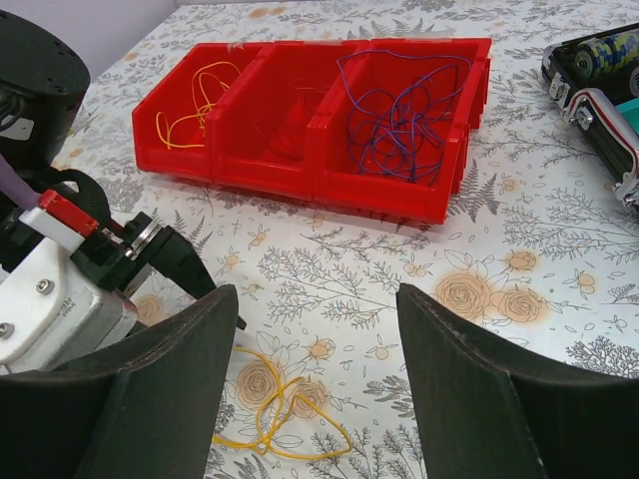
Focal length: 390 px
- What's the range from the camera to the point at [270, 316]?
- 336 mm
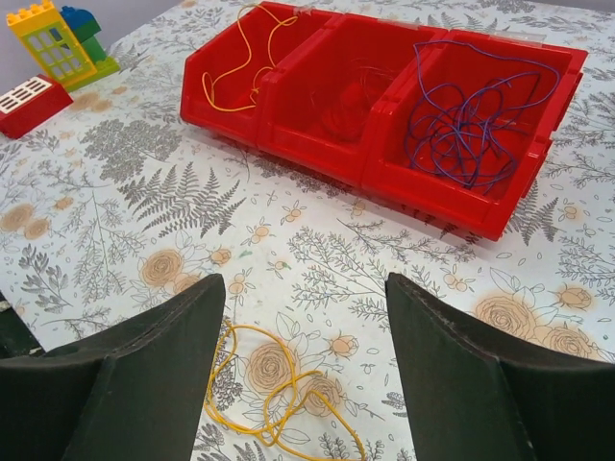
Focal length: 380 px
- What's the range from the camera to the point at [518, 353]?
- 72 mm
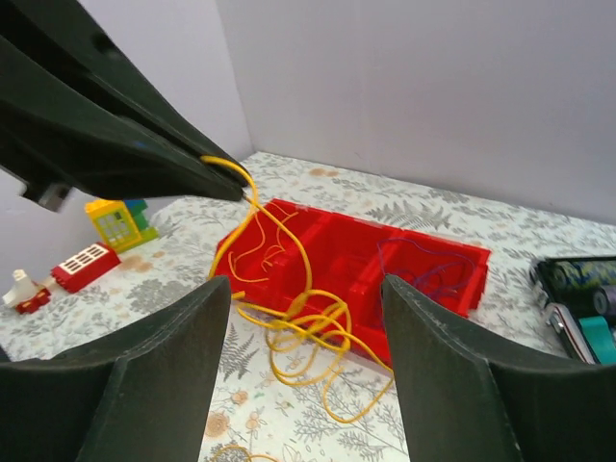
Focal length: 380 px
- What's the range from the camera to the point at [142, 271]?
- 681 mm
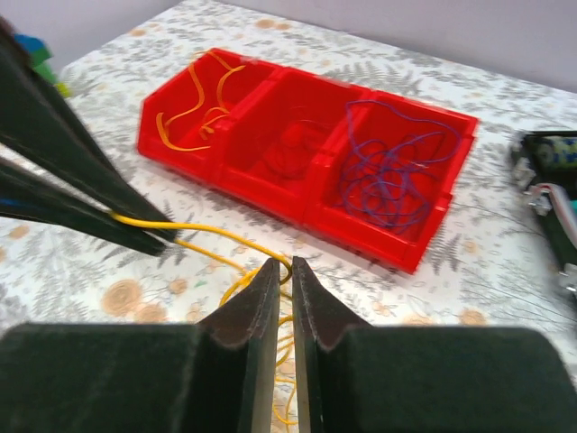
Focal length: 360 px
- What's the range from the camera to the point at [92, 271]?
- 376 mm
